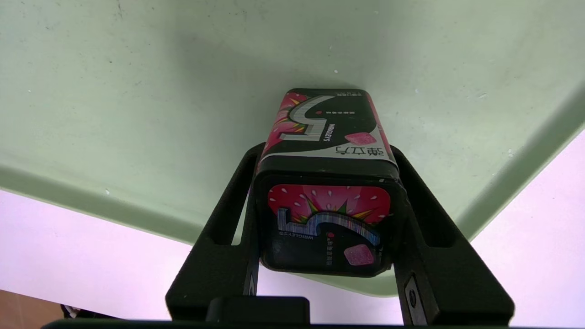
Q: Work out how far the point at (x=127, y=175) is from the camera's viewpoint. Use millimeters.
A: 178 millimetres
Q: Work out how far the point at (x=509, y=57) is from the camera's viewpoint. Use millimeters.
A: 134 millimetres
Q: Work out how far the point at (x=555, y=276) is from the camera's viewpoint. Use millimeters.
A: 208 millimetres
Q: Work out how far the point at (x=119, y=83) is from the camera's viewpoint. Use millimeters.
A: 149 millimetres
Q: Work out how far the point at (x=336, y=178) is from the camera's viewpoint. Use millimeters.
A: 87 millimetres
Q: Work out how far the point at (x=28, y=140) is from the camera's viewpoint. Use millimeters.
A: 169 millimetres
Q: How long would a straight line from the point at (x=28, y=140) to the point at (x=555, y=276) be? Use millimeters.
A: 352 millimetres
Q: Compute the norm of the vector from the point at (x=395, y=224) to the point at (x=119, y=83). Use millimeters.
A: 146 millimetres
